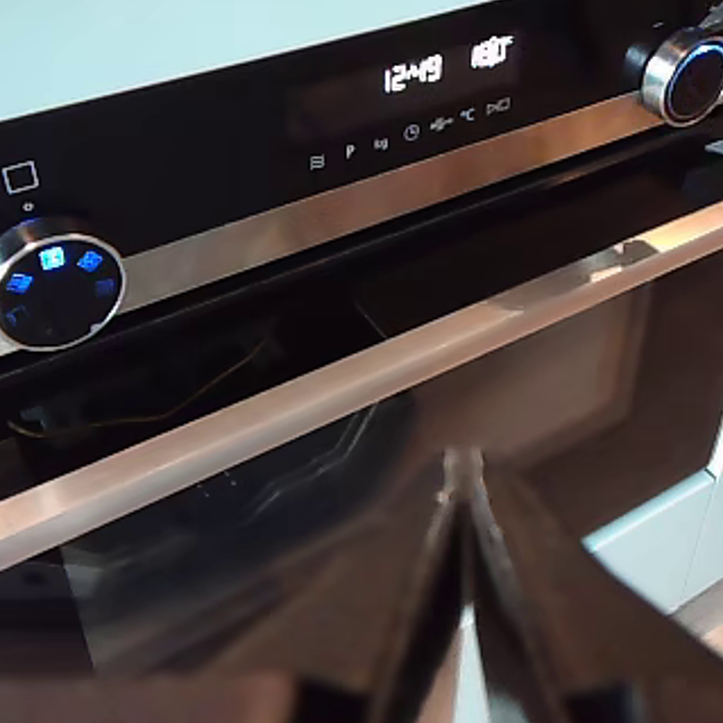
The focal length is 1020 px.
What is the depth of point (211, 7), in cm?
37.3
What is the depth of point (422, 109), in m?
0.465
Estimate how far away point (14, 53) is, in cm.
34.2
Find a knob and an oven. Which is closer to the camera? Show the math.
Knob: pixel (48, 279), depth: about 38.7 cm
Oven: pixel (48, 381), depth: about 42.9 cm
Comparison: 38.7 < 42.9
Closer to the camera: knob
